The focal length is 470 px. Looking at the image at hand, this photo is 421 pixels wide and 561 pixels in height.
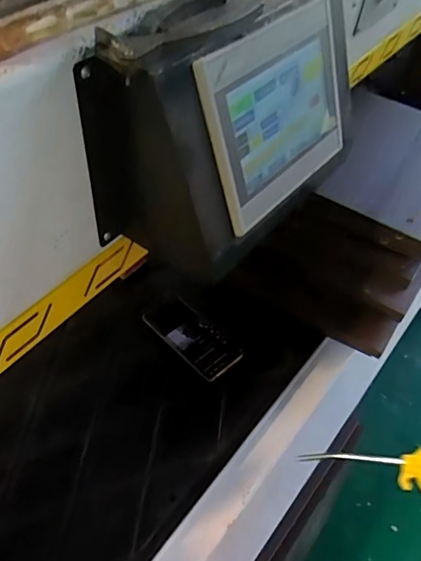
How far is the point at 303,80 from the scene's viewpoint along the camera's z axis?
481 millimetres

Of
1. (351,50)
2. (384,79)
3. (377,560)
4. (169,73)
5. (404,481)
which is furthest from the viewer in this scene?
(377,560)

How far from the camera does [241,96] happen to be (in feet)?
1.372

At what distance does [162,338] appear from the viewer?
29.23 inches

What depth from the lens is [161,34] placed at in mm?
361

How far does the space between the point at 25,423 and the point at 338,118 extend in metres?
0.558

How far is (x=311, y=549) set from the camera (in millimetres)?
1303

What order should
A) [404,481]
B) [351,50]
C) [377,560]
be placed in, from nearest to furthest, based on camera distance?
1. [404,481]
2. [351,50]
3. [377,560]

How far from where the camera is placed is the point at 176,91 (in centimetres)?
36.7

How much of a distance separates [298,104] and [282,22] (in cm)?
7.6

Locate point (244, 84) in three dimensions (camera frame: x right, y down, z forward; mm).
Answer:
(28, -160, 417)

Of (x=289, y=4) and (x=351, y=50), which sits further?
(x=351, y=50)

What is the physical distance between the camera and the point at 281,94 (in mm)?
464

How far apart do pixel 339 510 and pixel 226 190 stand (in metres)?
1.240

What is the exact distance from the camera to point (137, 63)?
34.3 cm

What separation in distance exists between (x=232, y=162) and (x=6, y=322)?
245 millimetres

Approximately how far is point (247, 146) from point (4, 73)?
0.672 feet

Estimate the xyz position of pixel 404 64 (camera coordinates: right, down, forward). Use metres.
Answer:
(0.412, -0.455, 1.095)

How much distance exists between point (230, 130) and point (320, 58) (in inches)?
5.79

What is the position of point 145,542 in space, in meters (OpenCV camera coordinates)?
(-0.081, 0.327, 0.552)

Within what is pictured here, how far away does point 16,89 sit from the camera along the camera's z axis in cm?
32.4

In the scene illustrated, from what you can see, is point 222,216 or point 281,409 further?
point 281,409

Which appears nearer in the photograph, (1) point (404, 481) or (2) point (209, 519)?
(1) point (404, 481)
